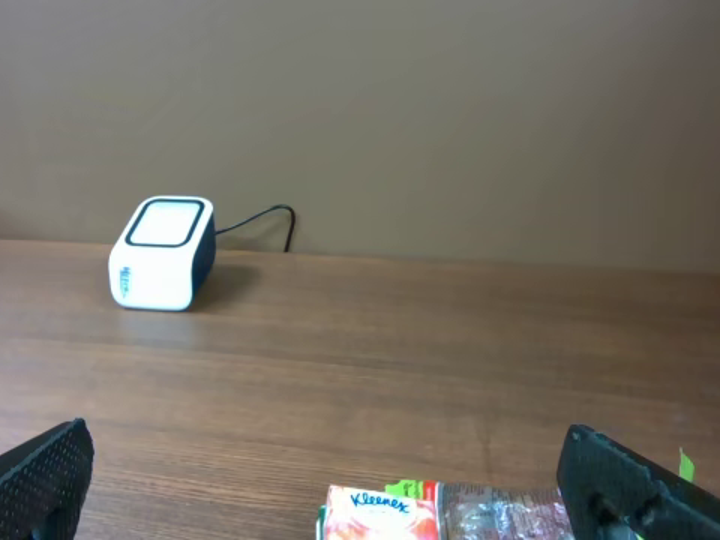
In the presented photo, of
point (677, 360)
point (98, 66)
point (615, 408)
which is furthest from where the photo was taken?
point (98, 66)

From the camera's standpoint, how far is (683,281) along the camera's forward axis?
0.601 metres

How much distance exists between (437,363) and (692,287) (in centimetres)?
35.9

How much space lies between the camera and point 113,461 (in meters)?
0.318

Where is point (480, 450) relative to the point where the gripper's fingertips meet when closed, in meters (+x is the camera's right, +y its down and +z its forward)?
(0.090, 0.091, 0.250)

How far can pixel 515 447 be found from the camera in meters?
0.349

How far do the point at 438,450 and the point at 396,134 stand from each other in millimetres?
369

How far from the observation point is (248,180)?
0.611 meters

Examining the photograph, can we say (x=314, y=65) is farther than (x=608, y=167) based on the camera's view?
No

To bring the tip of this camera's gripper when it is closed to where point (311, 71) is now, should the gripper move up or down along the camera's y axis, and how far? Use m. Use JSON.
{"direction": "up", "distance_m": 0.261}

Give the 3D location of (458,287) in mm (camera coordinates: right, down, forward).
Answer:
(112, 20, 569)

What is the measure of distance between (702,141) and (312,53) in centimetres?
44.7

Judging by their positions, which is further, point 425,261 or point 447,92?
point 425,261

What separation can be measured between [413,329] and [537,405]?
0.137 m

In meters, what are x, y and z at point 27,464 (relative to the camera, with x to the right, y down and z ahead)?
(-0.052, 0.030, 0.071)

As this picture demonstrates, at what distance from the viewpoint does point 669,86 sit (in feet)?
1.780

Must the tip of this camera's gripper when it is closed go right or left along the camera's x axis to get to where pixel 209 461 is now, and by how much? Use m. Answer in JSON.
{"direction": "left", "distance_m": 0.095}

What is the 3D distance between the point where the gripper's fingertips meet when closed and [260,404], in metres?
0.300

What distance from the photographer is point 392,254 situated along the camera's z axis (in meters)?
0.646

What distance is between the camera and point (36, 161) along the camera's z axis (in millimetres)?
613

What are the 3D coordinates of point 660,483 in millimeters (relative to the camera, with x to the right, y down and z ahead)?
(43, 30, 72)

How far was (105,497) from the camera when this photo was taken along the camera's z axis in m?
0.293

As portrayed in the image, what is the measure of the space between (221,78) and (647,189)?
51.7 centimetres

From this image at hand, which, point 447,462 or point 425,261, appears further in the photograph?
point 425,261

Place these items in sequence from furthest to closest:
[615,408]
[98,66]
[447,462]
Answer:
[98,66], [615,408], [447,462]

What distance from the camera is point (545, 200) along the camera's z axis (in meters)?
0.604
